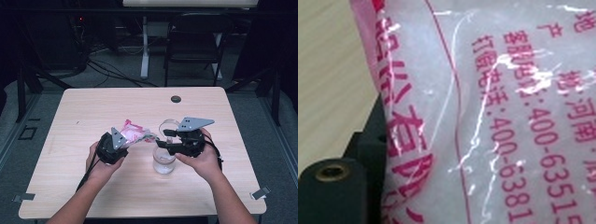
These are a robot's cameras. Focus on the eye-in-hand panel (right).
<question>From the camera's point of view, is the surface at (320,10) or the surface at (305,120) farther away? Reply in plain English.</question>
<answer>As for the surface at (305,120) and the surface at (320,10), the farther away is the surface at (320,10).</answer>
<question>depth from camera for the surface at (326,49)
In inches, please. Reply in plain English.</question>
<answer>From the lens, the surface at (326,49) is about 12.3in away.</answer>
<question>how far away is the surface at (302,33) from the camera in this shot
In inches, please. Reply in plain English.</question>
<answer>In camera coordinates, the surface at (302,33) has a depth of 13.2in.</answer>
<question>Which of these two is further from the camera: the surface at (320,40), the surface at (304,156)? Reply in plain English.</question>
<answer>Between the surface at (320,40) and the surface at (304,156), the greater distance from the camera belongs to the surface at (320,40).</answer>
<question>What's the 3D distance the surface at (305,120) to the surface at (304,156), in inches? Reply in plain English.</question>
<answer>A string stretched from the surface at (305,120) to the surface at (304,156) would measure 1.2in.</answer>
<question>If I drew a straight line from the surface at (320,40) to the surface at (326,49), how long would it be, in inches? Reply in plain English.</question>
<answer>The surface at (326,49) lies at a distance from the surface at (320,40) of about 0.6in.</answer>
